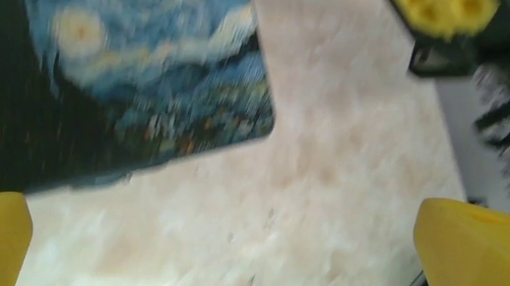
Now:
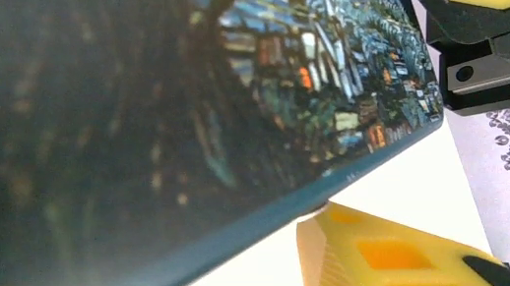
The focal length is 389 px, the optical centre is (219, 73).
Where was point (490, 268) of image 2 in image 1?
on the gripper
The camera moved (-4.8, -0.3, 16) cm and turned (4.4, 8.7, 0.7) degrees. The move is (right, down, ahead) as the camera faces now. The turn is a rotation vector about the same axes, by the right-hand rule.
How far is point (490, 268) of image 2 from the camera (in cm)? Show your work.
Same point in image 1: it moves with the camera, so can't triangulate
Depth by eye ≈ 6.0 cm
